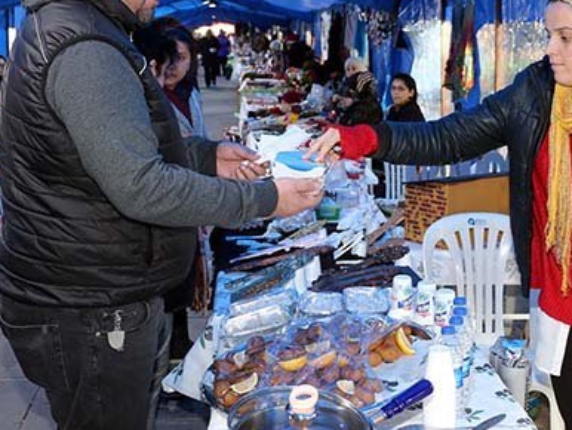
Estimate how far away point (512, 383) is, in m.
2.350
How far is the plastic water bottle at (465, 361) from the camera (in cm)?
203.1
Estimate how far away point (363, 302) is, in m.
2.602
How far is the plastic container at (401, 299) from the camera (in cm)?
246.1
